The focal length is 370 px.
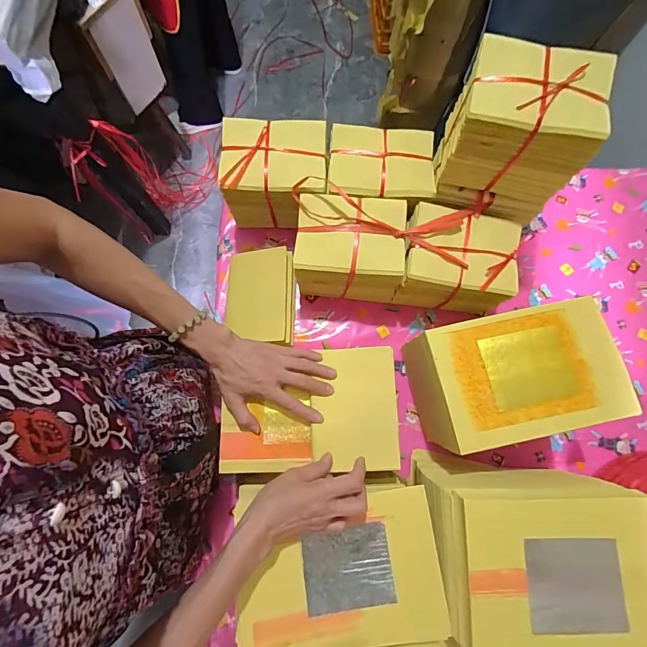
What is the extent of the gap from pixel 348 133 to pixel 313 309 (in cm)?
29.1

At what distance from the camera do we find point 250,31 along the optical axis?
163.2cm

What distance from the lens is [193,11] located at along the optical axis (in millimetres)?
1441

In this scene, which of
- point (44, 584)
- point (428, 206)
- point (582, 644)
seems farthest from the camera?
point (428, 206)

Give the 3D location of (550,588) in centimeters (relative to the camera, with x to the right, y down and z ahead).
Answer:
(24.5, 28.7, 39.8)

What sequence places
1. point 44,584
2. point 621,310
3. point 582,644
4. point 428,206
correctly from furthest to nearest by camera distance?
point 621,310 > point 428,206 > point 582,644 > point 44,584

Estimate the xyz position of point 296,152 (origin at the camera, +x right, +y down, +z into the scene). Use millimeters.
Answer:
(-41, -262, 562)

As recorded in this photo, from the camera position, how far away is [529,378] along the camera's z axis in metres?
0.470

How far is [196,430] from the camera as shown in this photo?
46.3cm

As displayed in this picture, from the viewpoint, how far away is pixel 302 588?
43.7 cm

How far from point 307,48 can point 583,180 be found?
1.412m

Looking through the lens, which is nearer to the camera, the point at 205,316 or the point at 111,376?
the point at 111,376

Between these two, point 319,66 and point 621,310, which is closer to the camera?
point 621,310

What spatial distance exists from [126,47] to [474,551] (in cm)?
142.3

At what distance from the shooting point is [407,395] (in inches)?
24.68

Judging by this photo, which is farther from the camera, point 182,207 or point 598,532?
point 182,207

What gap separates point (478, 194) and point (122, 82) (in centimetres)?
116.6

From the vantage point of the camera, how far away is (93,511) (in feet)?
0.840

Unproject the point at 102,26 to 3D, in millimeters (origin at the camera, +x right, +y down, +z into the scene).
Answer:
(-591, -795, 986)

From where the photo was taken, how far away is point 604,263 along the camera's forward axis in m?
0.681

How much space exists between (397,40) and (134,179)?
3.697 feet

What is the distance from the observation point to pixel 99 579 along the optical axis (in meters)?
0.246

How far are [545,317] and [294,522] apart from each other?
40.4 centimetres
